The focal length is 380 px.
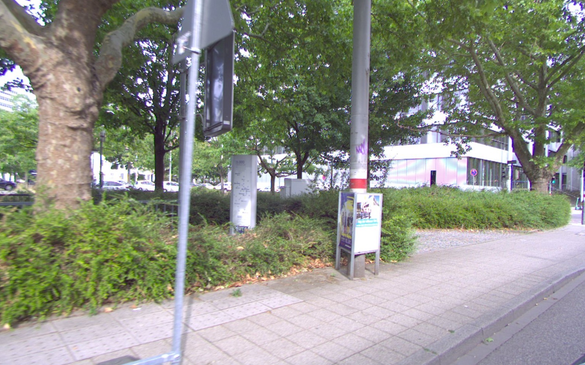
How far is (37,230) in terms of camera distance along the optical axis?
132 inches

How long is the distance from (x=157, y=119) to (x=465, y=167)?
123ft

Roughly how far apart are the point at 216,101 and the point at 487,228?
39.0 feet

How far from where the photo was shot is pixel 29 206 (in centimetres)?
354

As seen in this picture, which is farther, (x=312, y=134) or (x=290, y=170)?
(x=290, y=170)

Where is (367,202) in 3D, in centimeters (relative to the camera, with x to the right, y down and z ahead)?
(114, 30, 577)

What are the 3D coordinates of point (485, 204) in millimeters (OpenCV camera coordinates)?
(7378, 836, 14864)

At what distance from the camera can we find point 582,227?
16.7 meters

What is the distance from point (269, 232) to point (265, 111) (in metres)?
9.73

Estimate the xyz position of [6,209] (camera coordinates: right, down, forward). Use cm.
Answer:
(-270, 25, 338)

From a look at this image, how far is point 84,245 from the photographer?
3.73 metres

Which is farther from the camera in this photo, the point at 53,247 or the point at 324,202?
the point at 324,202

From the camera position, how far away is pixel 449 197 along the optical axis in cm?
1560

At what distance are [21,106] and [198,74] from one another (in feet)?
268

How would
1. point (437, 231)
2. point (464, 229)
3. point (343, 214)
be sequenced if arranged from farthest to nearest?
point (464, 229) > point (437, 231) > point (343, 214)

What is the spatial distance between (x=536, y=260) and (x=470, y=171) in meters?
38.2

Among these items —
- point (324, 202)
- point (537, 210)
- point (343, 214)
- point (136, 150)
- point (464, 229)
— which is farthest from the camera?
point (136, 150)

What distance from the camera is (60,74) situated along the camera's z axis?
3.99m

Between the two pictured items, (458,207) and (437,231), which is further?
(458,207)

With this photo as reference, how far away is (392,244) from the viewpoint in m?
7.33

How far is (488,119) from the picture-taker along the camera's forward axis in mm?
21322

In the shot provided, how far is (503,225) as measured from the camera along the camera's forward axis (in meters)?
14.7

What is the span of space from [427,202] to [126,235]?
1252cm
